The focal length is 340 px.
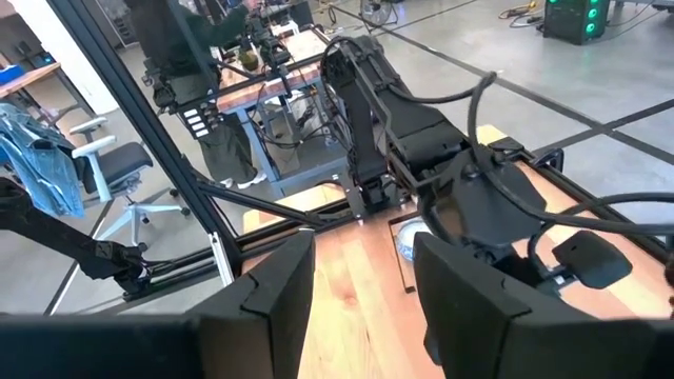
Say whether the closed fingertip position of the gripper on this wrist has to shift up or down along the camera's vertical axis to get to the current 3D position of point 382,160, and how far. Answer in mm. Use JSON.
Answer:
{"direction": "up", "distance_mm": 75}

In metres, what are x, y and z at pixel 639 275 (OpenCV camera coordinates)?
(0.479, 0.139, 0.535)

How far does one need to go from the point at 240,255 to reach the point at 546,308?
81.1cm

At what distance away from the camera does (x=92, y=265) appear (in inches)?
27.48

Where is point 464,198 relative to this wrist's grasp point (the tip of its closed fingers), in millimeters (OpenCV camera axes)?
(87, -10, 148)

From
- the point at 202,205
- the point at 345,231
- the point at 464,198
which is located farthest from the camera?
the point at 345,231

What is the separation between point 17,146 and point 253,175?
1420 mm

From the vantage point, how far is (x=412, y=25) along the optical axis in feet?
16.425

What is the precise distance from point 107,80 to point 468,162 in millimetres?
580

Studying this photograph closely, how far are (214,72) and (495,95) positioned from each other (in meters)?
2.201

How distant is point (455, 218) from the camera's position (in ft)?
0.874

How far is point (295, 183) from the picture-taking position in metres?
2.284

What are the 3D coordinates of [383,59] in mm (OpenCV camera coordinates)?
(61, -163, 436)

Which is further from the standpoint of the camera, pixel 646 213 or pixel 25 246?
pixel 25 246

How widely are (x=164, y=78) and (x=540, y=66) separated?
9.740 feet

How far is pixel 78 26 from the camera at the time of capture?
510 mm

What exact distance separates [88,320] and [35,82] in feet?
20.695

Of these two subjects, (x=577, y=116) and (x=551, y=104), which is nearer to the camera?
(x=577, y=116)

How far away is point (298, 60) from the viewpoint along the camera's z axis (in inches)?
75.54

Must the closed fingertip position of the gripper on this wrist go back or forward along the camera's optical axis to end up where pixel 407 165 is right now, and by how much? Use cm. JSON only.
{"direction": "forward", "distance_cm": 22.8}

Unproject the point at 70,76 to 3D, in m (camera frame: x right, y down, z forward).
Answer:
(-3.524, -1.470, 4.490)

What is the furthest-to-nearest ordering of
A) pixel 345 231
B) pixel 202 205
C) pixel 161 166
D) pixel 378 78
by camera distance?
pixel 345 231 > pixel 202 205 > pixel 161 166 > pixel 378 78

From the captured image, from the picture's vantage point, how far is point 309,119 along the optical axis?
2.800 metres

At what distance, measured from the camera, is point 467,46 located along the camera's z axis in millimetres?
3795

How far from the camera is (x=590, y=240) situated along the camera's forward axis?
29.5 centimetres

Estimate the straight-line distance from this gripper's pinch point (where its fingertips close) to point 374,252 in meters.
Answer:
0.635

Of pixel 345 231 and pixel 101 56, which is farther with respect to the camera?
pixel 345 231
